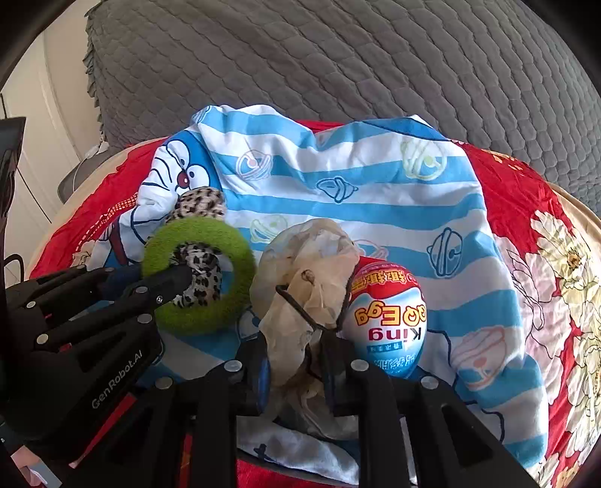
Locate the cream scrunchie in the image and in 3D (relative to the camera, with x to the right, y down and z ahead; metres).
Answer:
(308, 285), at (0.004, 0.009, 0.095)

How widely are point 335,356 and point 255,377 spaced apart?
30 mm

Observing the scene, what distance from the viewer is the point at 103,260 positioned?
148 mm

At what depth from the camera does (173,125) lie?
0.421 meters

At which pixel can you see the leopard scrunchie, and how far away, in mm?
(198, 207), 152 mm

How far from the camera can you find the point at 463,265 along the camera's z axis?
4.84 inches

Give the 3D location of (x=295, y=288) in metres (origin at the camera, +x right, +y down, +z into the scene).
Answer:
(-0.001, 0.011, 0.096)

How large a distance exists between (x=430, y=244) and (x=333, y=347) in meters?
0.126

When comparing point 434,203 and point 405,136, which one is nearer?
point 405,136

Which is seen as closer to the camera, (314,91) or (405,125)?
(405,125)

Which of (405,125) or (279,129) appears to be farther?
(279,129)

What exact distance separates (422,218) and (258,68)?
408 millimetres

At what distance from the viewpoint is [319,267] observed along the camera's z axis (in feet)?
0.321

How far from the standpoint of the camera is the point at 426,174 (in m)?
0.149

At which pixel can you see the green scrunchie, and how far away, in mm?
[203,277], 150 mm

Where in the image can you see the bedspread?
[526,195]

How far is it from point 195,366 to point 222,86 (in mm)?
492

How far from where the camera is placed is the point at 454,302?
0.124 metres

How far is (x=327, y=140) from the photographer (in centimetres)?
17.5

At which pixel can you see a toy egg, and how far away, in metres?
(387,322), 0.090 metres

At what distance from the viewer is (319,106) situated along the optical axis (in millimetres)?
361

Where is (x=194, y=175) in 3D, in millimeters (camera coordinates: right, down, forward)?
(-106, -88, 204)
